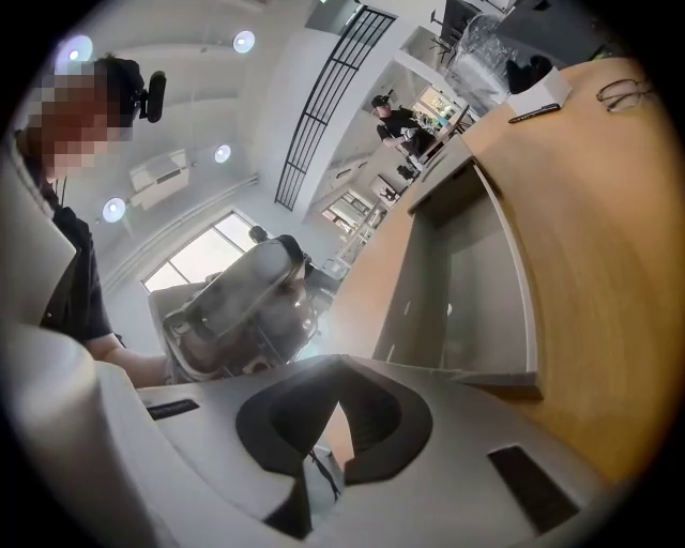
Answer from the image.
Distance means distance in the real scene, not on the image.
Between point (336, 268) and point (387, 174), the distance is 625 centimeters.
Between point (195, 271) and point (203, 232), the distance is 143 centimeters.
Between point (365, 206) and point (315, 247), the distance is 460 centimeters.
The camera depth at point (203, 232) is 429 centimeters.
